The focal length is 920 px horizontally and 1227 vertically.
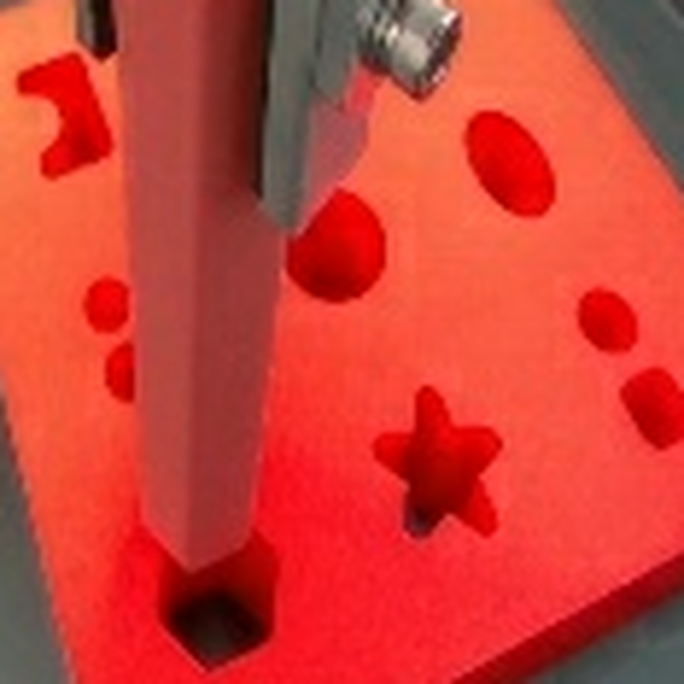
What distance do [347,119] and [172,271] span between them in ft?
0.132

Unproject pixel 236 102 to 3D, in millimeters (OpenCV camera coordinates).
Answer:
(-15, -25, 128)

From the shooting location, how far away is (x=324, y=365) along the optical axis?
0.285m

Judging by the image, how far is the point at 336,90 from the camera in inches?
4.76

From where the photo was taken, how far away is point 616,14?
17.29 inches

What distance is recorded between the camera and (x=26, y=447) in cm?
25.8

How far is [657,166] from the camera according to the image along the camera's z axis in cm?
33.6

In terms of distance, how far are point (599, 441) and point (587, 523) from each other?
0.021 metres

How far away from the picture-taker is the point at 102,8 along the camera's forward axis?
0.454 ft

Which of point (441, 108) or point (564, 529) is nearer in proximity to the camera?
point (564, 529)

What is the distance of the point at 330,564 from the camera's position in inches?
10.24

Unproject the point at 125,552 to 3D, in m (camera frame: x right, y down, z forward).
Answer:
(-0.060, 0.044, 0.252)

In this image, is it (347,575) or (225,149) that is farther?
(347,575)

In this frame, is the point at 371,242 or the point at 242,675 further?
the point at 371,242

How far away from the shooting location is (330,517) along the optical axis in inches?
10.46

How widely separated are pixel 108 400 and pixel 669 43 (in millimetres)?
294

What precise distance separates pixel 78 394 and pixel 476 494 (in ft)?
0.393

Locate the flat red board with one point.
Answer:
[599, 464]
